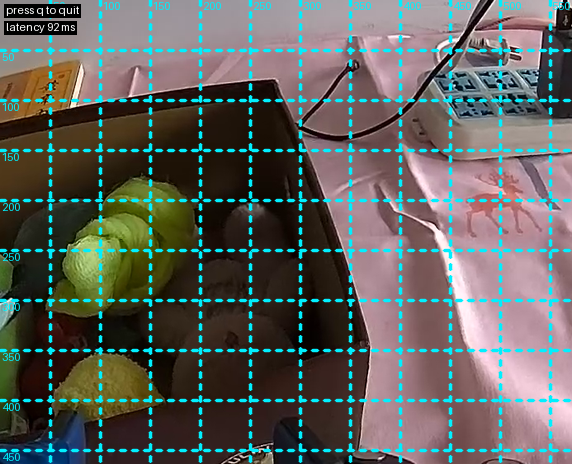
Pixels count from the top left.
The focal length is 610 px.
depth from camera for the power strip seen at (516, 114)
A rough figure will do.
About 460 mm

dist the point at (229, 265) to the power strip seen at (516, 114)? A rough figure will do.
About 271 mm

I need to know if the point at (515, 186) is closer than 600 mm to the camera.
Yes

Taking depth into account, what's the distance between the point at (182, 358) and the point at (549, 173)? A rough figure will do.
About 327 mm

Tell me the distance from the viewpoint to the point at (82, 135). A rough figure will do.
About 354 mm

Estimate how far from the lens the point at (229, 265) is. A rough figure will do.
About 341 mm

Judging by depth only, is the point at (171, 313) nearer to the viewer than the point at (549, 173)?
Yes

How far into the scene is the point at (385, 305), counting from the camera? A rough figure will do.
About 368 mm

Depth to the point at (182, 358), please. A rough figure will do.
About 289 mm

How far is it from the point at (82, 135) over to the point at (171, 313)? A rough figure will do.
About 124 mm

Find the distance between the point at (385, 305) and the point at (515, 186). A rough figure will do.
About 161 mm

